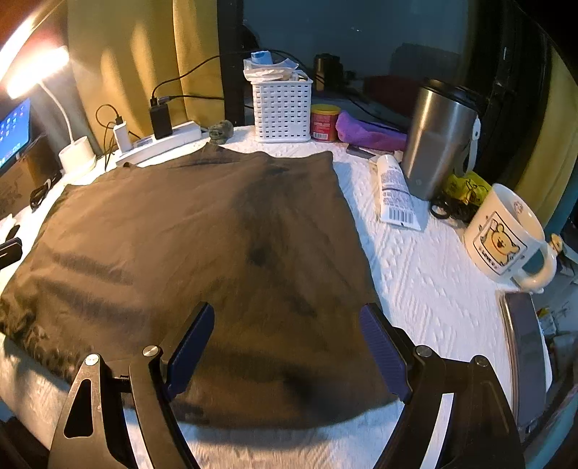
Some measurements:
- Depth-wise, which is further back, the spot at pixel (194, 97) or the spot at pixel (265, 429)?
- The spot at pixel (194, 97) is more distant.
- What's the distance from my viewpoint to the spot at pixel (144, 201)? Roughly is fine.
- 25 centimeters, roughly.
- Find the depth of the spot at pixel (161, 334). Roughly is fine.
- It's 13 centimeters away.
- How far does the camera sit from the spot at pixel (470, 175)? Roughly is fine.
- Roughly 24 centimeters.
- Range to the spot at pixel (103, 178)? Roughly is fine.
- It's roughly 28 centimeters from the lens.
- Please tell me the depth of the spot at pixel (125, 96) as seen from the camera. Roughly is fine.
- The depth is 28 centimeters.
